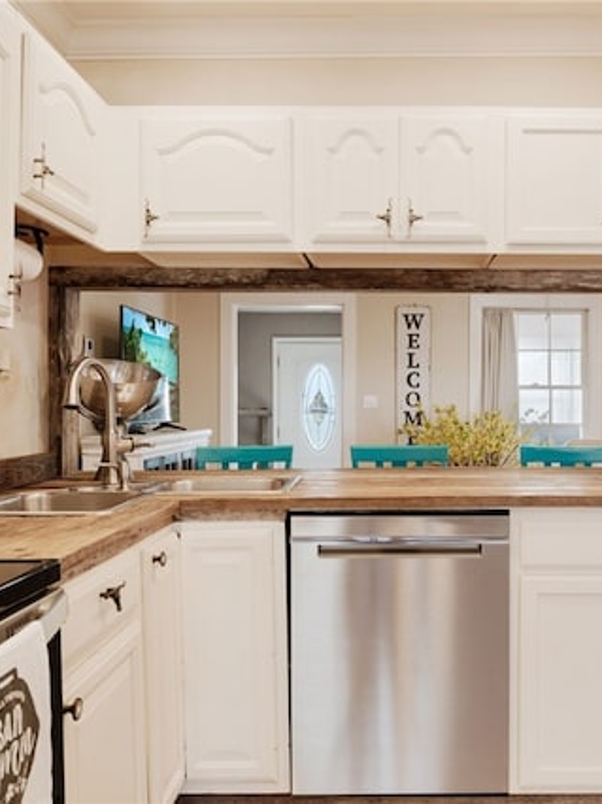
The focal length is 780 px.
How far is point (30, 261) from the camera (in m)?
2.119
